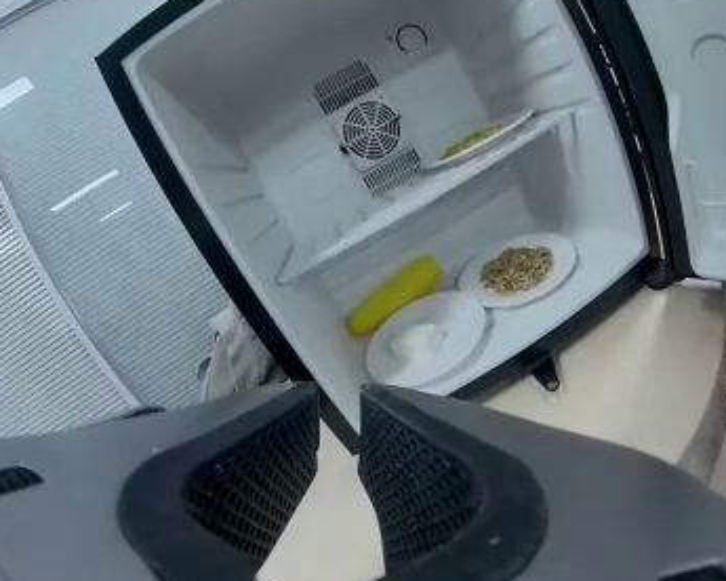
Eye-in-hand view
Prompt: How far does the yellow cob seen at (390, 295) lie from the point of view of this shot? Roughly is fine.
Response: About 46 centimetres.

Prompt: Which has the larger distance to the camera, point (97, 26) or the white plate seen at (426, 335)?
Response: I'd go with point (97, 26).

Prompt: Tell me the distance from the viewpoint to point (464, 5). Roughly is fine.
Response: Close to 28 centimetres.

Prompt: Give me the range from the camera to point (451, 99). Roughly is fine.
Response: Around 40 centimetres.

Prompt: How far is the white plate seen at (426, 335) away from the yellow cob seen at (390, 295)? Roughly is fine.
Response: They're about 11 centimetres apart.

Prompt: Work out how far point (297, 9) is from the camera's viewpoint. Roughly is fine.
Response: It's about 23 centimetres away.

